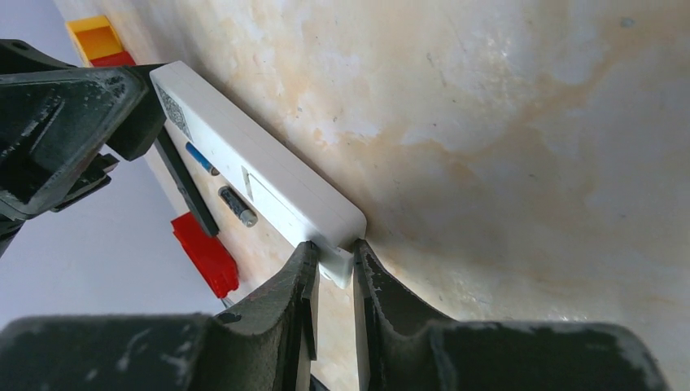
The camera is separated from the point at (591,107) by 0.06 m.
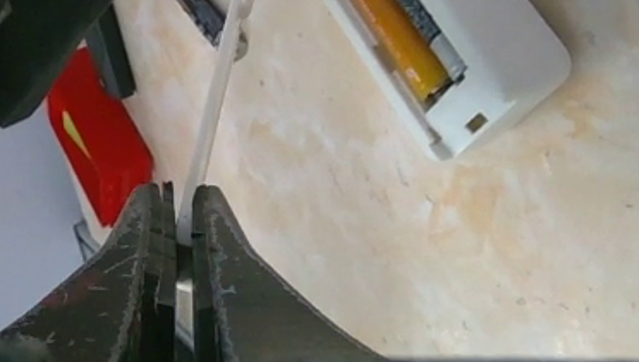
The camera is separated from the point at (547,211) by 0.18 m.
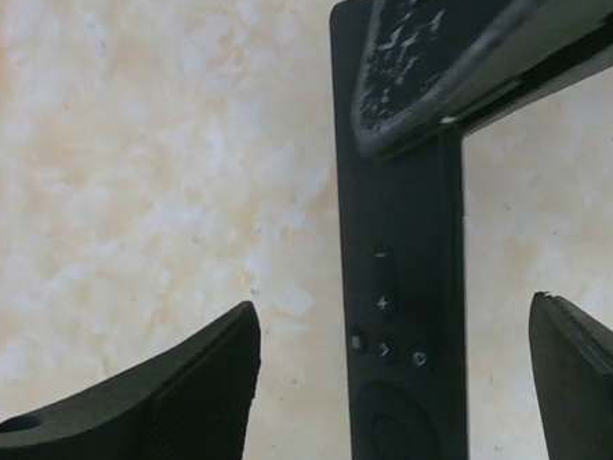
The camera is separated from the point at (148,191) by 0.31 m.
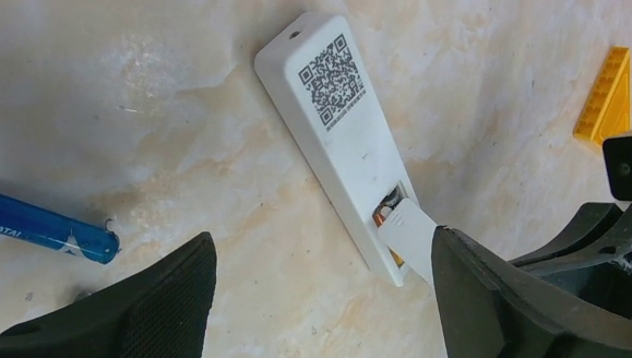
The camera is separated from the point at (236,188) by 0.19 m.
